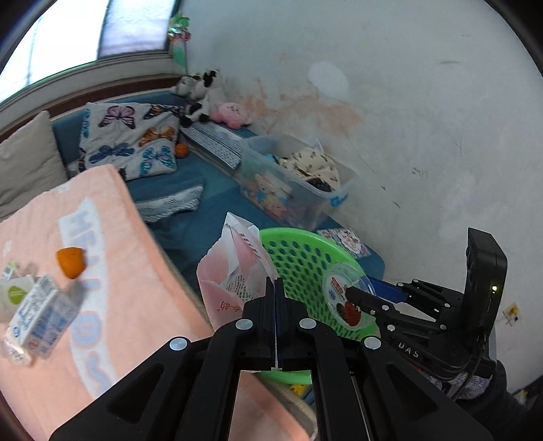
- depth to the peach bed cover at (119, 305): 0.21 metres
- the point at (267, 245) vs the point at (185, 230) nearer camera: the point at (267, 245)
- est. distance the peach bed cover at (119, 305) to the point at (185, 230): 0.52 metres
